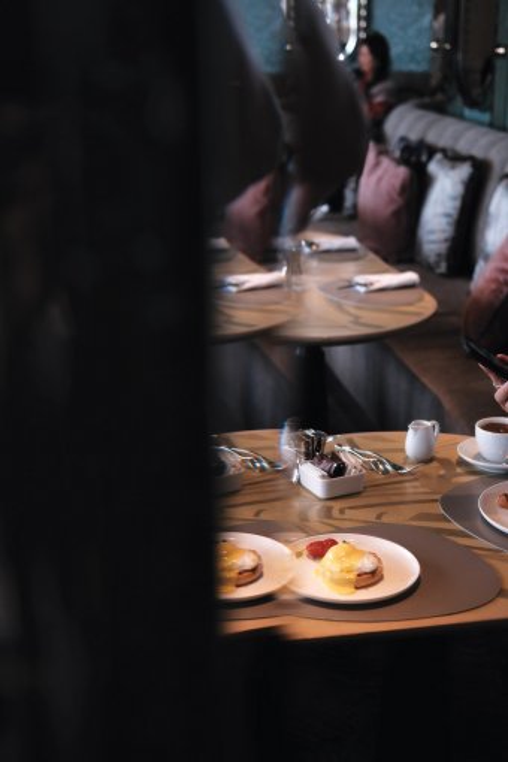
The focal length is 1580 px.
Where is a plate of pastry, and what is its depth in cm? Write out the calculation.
Location: (351, 568)
Opposite edges: (296, 567), (419, 570)
Size in pixels = sqrt((419 - 296)^2 + (570 - 567)^2) = 123 px
Actual size ≈ 22.0 cm
Depth = focal length * actual size / size in pixels = 1580 * 22.0 / 123 = 282.6 cm
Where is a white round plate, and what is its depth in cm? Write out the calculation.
Location: (366, 595)
Opposite edges: (293, 575), (419, 568)
Size in pixels = sqrt((419 - 293)^2 + (575 - 568)^2) = 126 px
Actual size ≈ 22.6 cm
Depth = focal length * actual size / size in pixels = 1580 * 22.6 / 126 = 283.4 cm
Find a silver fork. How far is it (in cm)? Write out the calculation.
Location: (375, 460)
Opposite edges: (335, 445), (410, 471)
Size in pixels = sqrt((410 - 335)^2 + (471 - 445)^2) = 79 px
Actual size ≈ 16.7 cm
Depth = focal length * actual size / size in pixels = 1580 * 16.7 / 79 = 334.0 cm
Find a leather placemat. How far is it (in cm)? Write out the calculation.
Location: (423, 599)
Opposite edges: (220, 605), (495, 572)
Size in pixels = sqrt((495 - 220)^2 + (605 - 572)^2) = 277 px
Actual size ≈ 49.4 cm
Depth = focal length * actual size / size in pixels = 1580 * 49.4 / 277 = 281.8 cm
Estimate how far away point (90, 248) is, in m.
1.284
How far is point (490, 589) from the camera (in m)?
2.811
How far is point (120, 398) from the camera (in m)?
1.294
